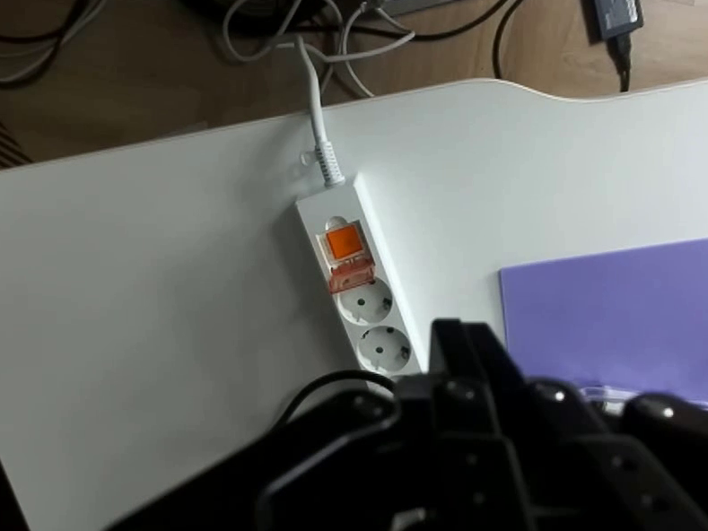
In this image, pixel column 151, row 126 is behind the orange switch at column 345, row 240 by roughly 31.9 in.
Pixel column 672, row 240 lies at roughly 19.3 in from the camera.
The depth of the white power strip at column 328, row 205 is 18.3 in.
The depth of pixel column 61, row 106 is 50.8 in.
